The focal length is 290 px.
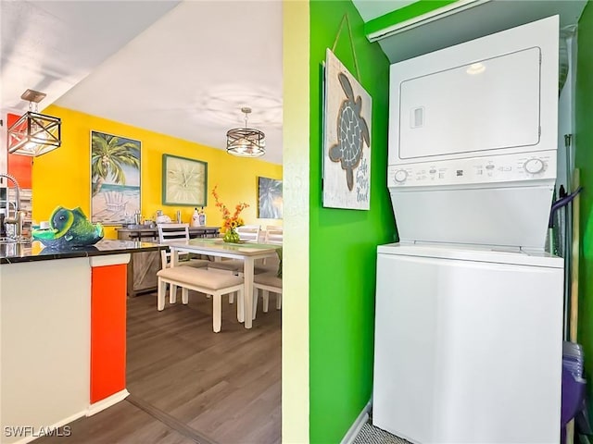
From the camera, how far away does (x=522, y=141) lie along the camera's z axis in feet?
4.06

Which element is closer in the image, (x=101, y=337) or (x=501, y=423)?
(x=501, y=423)

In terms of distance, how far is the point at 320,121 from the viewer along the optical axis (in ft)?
3.58

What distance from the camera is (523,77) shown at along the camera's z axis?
1235 mm

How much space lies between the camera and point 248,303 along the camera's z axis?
8.92ft

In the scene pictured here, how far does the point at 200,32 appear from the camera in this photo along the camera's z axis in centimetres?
204

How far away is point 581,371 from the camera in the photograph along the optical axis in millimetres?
1231

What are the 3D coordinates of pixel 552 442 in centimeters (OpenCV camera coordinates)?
(98, 85, 111)

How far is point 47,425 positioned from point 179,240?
249cm

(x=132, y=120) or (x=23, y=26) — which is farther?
(x=132, y=120)

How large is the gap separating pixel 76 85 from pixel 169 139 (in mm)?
1761

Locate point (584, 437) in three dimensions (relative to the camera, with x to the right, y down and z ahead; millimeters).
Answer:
(1307, 983, 1313)

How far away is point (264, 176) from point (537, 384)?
6.12 meters

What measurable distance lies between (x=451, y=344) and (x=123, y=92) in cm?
359

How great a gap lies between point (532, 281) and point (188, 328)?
101 inches

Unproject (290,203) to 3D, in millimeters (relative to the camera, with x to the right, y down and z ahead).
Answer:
(-22, -71, 1079)

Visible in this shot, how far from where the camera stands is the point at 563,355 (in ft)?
4.17

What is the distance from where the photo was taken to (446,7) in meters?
1.29

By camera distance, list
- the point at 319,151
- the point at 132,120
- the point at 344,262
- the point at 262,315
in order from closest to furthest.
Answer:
1. the point at 319,151
2. the point at 344,262
3. the point at 262,315
4. the point at 132,120

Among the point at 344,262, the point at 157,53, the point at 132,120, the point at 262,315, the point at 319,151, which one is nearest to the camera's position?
the point at 319,151

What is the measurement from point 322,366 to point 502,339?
0.74m

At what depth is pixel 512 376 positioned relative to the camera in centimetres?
115

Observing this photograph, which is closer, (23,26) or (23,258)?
(23,258)
